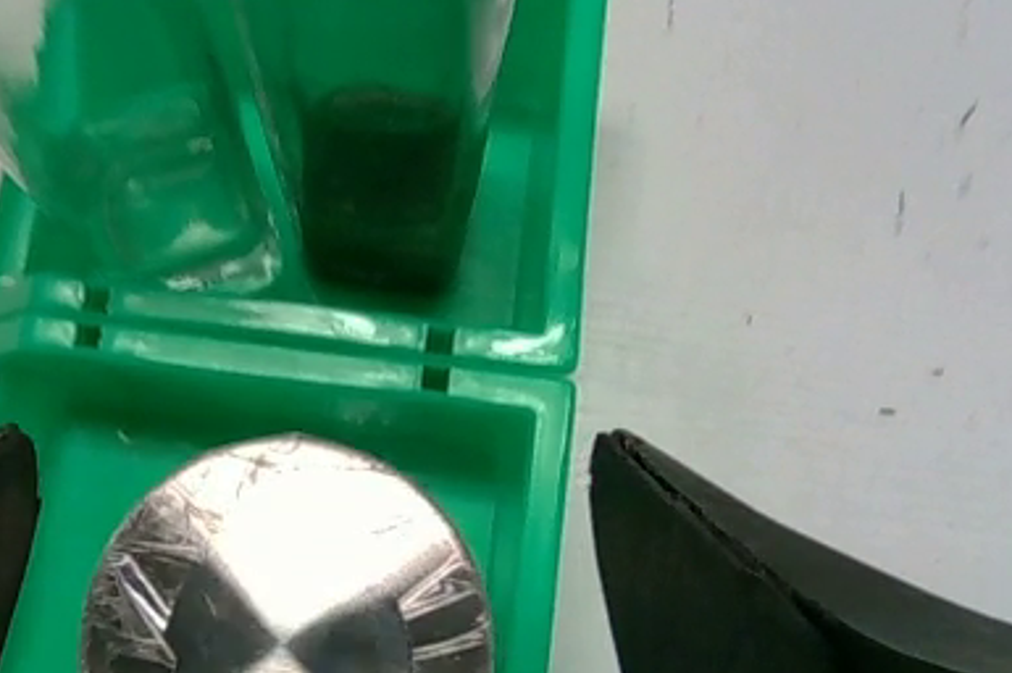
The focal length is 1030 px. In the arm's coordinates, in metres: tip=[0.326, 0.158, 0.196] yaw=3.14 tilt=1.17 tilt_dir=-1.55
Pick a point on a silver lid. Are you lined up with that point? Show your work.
Silver lid: at (287, 650)
Spot straight below the gripper: (327, 480)
Error right in the image ~ -0.006 m
Error up in the image ~ -0.028 m
Image right, in the arm's axes = (cos(yaw), sin(yaw)) = (cos(3.14), sin(3.14)) = (-1.000, 0.002)
Image up, in the arm's axes = (-sin(yaw), cos(yaw)) = (-0.002, -1.000)
Move = error right * image right + error up * image up = -0.006 * (-1.000, 0.002) + (-0.028) * (-0.002, -1.000) = (0.006, 0.028) m
Goal = tip + move = (0.326, 0.158) + (0.006, 0.028) = (0.332, 0.186) m
Length of the move = sqrt(0.006**2 + 0.028**2) = 0.029 m
Lined up (within 0.02 m)? 0.029 >= 0.02, so no
